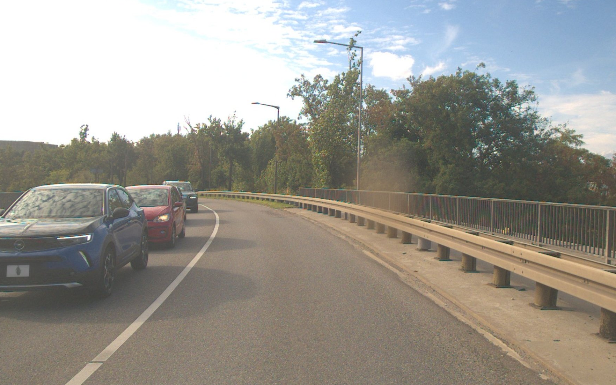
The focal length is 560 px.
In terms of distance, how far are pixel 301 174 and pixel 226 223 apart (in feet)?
86.8

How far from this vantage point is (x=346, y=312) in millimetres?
6694

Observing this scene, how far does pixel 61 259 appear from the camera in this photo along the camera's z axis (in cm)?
705

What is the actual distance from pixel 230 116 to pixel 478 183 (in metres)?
35.0

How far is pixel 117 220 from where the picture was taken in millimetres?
8530

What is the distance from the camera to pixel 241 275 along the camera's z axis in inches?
372

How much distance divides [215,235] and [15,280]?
9.86 metres

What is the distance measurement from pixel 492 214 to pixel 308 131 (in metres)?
29.5

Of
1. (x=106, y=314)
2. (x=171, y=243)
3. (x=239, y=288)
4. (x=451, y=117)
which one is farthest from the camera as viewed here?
(x=451, y=117)

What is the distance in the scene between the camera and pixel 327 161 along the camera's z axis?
3793cm

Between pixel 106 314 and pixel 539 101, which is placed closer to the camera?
pixel 106 314

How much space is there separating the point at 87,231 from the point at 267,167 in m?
63.3

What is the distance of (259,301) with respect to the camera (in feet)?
24.1

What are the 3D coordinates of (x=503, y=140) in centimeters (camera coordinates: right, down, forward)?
(1183, -298, 3390)

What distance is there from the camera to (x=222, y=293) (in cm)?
797

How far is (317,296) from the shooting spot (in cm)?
760

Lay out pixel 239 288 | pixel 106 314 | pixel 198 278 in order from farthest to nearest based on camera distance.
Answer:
pixel 198 278 > pixel 239 288 > pixel 106 314

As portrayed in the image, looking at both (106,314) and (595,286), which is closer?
(595,286)

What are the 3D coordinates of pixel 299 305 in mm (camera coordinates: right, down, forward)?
(-101, 1353, 7113)

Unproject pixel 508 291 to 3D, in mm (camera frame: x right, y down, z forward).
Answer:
(2601, 1223, 7272)

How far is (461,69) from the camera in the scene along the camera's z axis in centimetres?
3384

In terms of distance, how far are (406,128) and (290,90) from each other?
35.4ft
